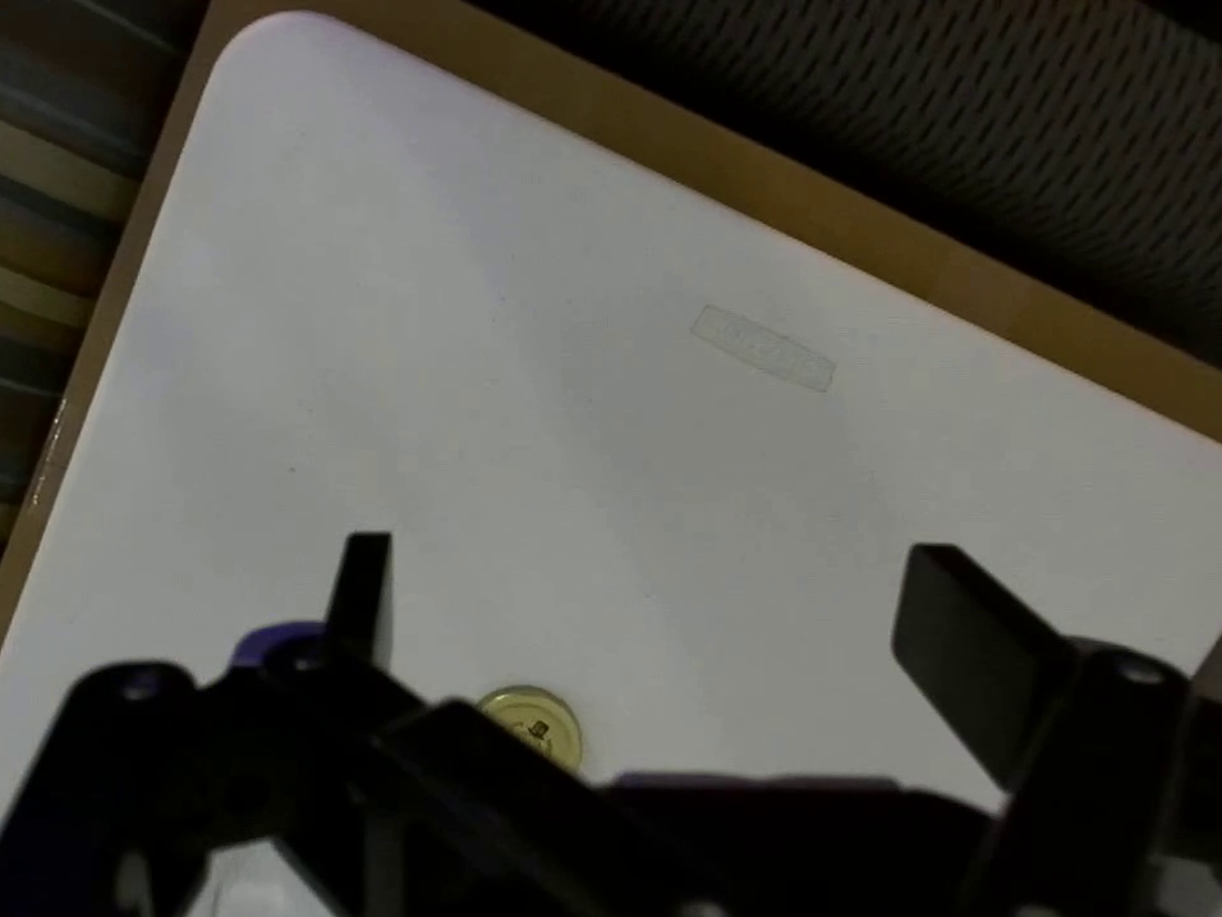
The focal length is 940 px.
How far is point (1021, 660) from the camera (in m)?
0.13
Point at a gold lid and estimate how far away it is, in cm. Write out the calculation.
Location: (522, 705)
Edges: (499, 691), (582, 748)
Size in the image = sqrt((582 - 499)^2 + (748 - 691)^2) = 101 px
Actual size: about 5.7 cm
Depth = focal length * actual size / size in the image = 940 * 5.7 / 101 = 53.0 cm
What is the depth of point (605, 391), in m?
0.47
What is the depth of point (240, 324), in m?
0.46
